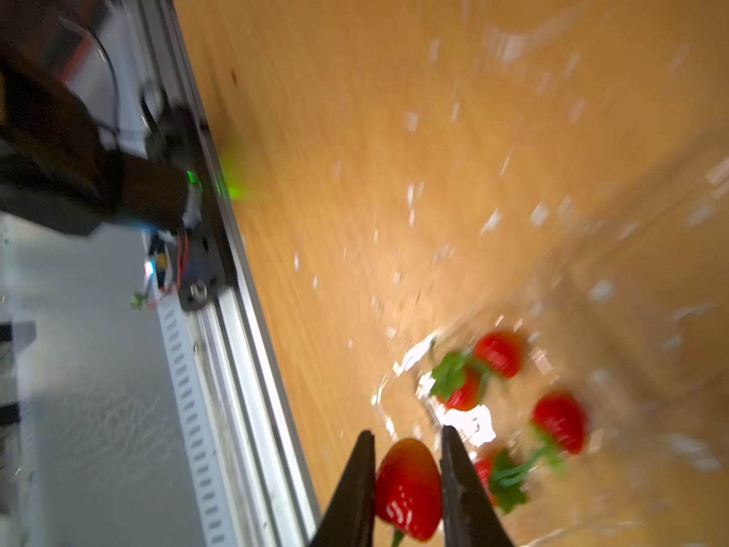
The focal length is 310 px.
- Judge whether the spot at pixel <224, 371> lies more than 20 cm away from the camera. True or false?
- True.
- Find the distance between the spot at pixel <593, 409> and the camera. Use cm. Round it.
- 14 cm.
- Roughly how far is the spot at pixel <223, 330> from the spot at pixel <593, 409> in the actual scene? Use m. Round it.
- 0.29 m.
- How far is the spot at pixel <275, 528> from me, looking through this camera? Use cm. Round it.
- 25 cm.
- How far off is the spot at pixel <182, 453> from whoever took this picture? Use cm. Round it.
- 32 cm.
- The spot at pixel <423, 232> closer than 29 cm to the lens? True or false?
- True.
